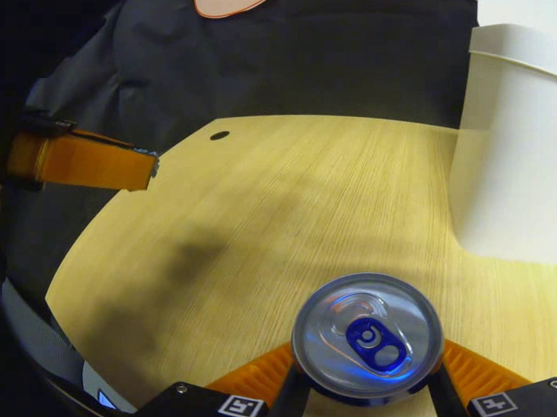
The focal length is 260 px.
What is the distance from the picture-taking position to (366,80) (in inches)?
18.30

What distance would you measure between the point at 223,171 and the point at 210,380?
1.263 ft

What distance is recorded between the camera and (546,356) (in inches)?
3.79

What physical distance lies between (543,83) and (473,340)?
0.840 ft

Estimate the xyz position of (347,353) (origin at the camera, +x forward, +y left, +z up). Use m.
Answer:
(0.088, -0.024, -0.069)

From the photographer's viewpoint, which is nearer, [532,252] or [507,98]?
[507,98]

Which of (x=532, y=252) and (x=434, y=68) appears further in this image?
(x=434, y=68)

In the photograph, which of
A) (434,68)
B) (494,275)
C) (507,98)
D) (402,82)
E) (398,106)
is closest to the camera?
(507,98)

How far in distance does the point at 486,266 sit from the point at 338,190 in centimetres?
23.0

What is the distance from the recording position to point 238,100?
0.67m

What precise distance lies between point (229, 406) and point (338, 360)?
0.05m

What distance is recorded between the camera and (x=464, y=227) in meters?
0.23

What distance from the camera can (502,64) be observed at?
0.11 m

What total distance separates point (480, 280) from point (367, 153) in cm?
30.8

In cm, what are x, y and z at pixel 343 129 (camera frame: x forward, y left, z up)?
(52.0, -13.0, 19.6)

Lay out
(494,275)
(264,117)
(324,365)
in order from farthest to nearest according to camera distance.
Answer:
(264,117) > (494,275) > (324,365)

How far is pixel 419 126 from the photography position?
1.594 feet

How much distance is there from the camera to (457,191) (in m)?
0.26

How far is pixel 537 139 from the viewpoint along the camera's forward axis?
4.48 inches

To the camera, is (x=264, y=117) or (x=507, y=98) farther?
(x=264, y=117)

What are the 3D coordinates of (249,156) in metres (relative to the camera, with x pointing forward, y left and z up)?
(0.498, 0.061, 0.115)

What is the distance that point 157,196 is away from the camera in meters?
0.47

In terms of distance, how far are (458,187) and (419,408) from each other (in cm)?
28.5
